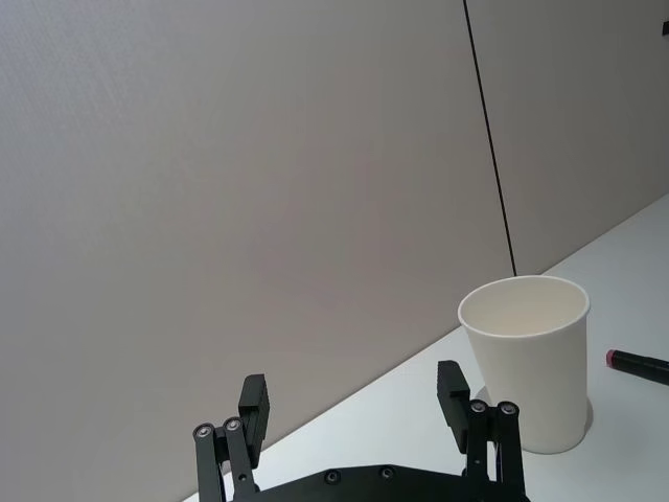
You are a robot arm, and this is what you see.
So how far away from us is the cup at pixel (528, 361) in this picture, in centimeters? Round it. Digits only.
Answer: 27
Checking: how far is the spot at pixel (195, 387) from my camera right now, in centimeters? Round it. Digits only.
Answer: 35
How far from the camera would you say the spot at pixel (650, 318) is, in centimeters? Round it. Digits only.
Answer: 41
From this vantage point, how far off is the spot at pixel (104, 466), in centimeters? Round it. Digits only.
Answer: 33
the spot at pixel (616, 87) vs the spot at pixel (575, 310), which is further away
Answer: spot at pixel (616, 87)
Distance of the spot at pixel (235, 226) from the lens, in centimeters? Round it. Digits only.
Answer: 35
